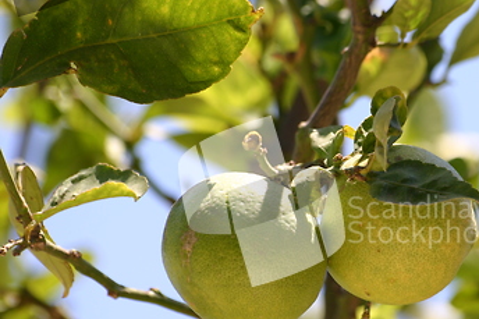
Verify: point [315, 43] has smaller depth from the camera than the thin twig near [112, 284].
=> No.
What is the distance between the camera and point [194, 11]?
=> 449 millimetres.
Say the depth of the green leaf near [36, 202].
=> 475 millimetres.
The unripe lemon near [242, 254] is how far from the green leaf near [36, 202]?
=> 101 millimetres.
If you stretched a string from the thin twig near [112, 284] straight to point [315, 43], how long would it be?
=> 202 millimetres.
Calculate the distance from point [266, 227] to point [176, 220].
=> 38 millimetres.
